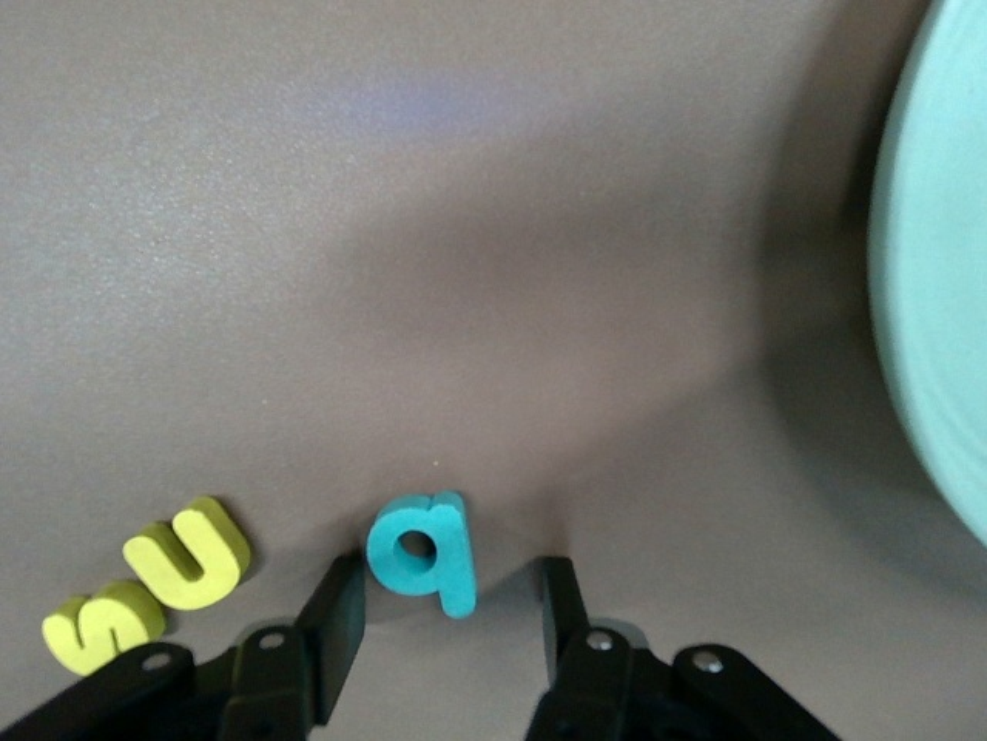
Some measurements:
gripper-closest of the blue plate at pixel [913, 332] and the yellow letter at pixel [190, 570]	The yellow letter.
